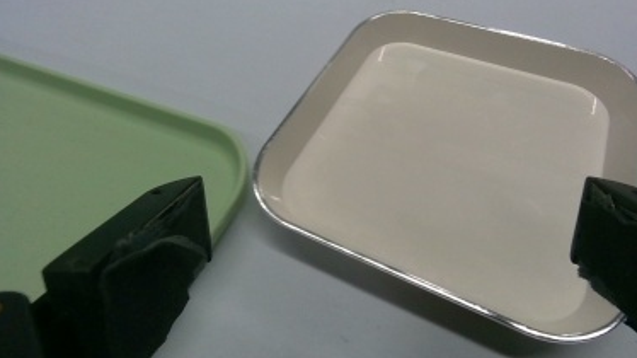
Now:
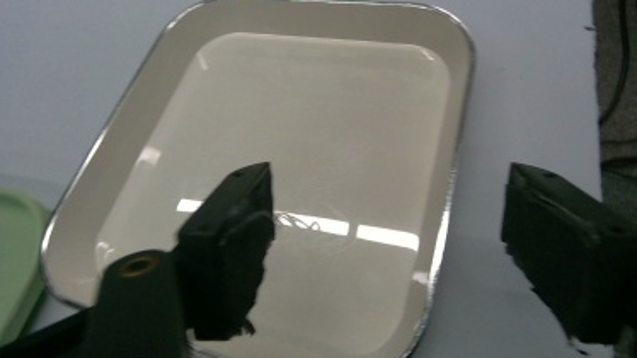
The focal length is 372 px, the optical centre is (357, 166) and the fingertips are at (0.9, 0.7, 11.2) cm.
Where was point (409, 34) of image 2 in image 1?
[577, 76]
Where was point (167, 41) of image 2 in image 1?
[358, 37]
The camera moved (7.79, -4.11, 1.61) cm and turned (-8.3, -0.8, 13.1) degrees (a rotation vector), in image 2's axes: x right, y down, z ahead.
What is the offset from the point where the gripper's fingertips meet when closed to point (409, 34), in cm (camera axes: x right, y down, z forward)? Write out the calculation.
Match in image 1: (577, 76)
Lens distortion: small
Without the rotation = (577, 76) rotated by (8.3, 0.8, -13.1) degrees = (563, -37)
Parallax in x = 563 - 409 = 154 px
Pixels from centre = 563 - 357 = 206 px
Depth = (focal length * move right - pixels from centre * move ahead) / parallax = (372 * 7.79 - 206 * 1.61) / 154 = (2897.88 - 331.66) / 154 = 2566.22 / 154 = 16.7 cm
Right of the camera = (x - centre x) * depth / focal length = (409 - 357) * 16.7 / 372 = 2.3 cm
Down from the camera = (y - centre y) * depth / focal length = (34 - 166) * 16.7 / 372 = -5.9 cm
Offset = (right, down, depth) - fingertips = (2.3, -5.9, 16.7) - (0.9, 0.7, 11.2) = (1.4, -6.6, 5.5) cm
Between the fingers? no
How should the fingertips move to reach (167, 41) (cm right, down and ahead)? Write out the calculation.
Match in image 1: (358, 37)
Lens distortion: small
Without the rotation = (358, 37) rotated by (8.3, 0.8, -13.1) degrees = (326, -24)
Parallax in x = 326 - 167 = 159 px
Pixels from centre = 326 - 357 = -31 px
Depth = (focal length * move right - pixels from centre * move ahead) / parallax = (372 * 7.79 - (-31) * 1.61) / 159 = (2897.88 - (-49.91)) / 159 = 2947.79 / 159 = 18.5 cm
Right of the camera = (x - centre x) * depth / focal length = (167 - 357) * 18.5 / 372 = -9.4 cm
Down from the camera = (y - centre y) * depth / focal length = (41 - 166) * 18.5 / 372 = -6.2 cm
Offset = (right, down, depth) - fingertips = (-9.4, -6.2, 18.5) - (0.9, 0.7, 11.2) = (-10.3, -6.9, 7.3) cm
Between the fingers? no
